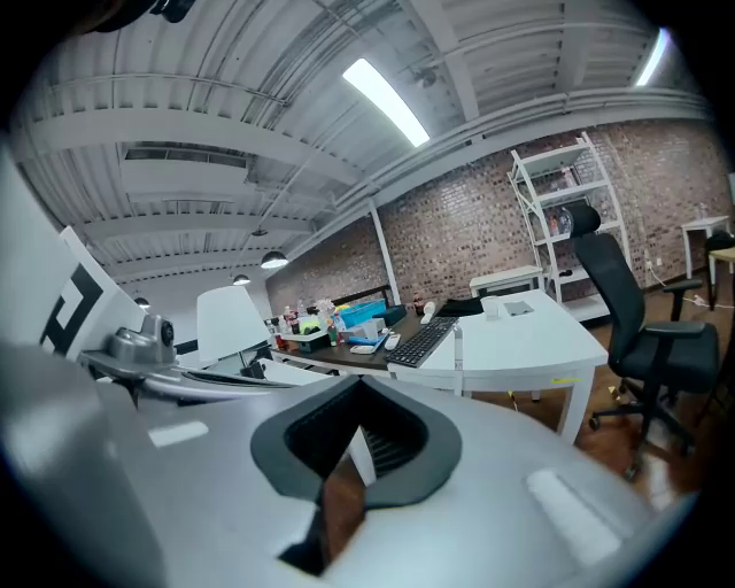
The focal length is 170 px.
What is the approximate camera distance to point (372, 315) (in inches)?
47.64

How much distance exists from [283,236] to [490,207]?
4.481m

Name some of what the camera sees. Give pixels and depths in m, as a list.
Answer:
- handle [457,346]: 0.394 m

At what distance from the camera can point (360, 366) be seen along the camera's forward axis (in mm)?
647

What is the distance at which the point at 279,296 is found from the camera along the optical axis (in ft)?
17.652

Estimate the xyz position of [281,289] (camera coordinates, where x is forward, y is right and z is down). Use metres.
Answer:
(5.255, -2.663, -0.025)

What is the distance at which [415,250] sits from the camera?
104.63 inches

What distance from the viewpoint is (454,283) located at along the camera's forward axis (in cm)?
237.5

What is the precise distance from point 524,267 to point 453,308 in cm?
176.9

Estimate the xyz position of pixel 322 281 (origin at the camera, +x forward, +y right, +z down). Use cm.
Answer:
(406.3, -102.2, -21.1)

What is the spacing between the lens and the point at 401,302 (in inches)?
114.92

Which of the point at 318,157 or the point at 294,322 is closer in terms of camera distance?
the point at 294,322

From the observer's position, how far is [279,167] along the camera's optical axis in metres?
1.971

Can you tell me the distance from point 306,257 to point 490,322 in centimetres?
433.3

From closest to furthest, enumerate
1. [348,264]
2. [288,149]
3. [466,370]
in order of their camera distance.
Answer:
[466,370], [288,149], [348,264]

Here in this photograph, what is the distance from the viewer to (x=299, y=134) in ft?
5.180

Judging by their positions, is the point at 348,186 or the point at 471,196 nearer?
the point at 471,196

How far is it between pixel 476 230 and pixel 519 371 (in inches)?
93.85
